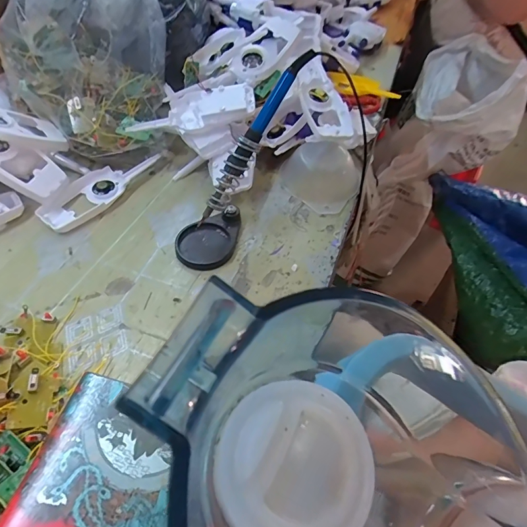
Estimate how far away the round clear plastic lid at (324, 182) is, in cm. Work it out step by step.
Edge pixels: (295, 150), (350, 198)
True size across the line of sight ≈ 9.6 cm
Size in the image = √((350 − 295)² + (198 − 150)²) = 73 px
Focal length ≈ 390 px
Distance from the camera = focal length × true size ÷ size in the image = 390 × 9.6 ÷ 73 = 51.3 cm
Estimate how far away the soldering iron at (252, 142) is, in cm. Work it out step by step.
Edge pixels: (302, 55), (198, 226)
True size across the line of sight ≈ 20.9 cm
Size in the image = √((302 − 198)² + (226 − 55)²) = 200 px
Distance from the camera = focal length × true size ÷ size in the image = 390 × 20.9 ÷ 200 = 40.8 cm
